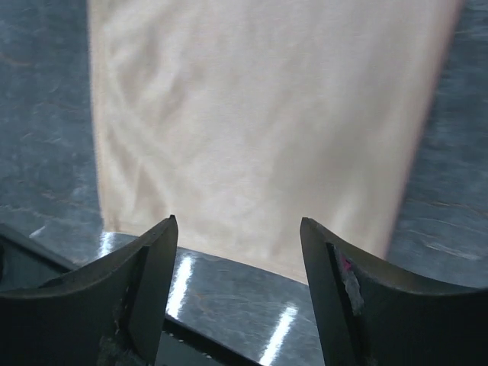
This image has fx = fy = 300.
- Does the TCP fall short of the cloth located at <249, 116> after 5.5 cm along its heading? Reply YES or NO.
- YES.
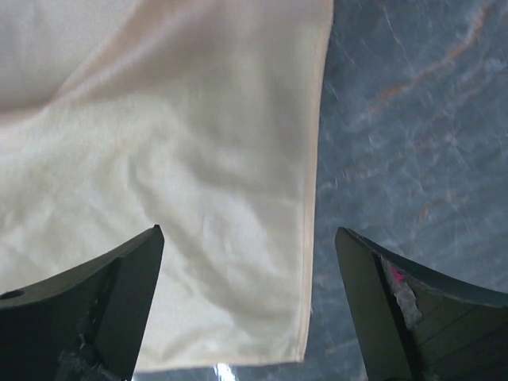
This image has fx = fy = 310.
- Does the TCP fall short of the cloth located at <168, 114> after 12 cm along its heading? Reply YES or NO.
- NO.
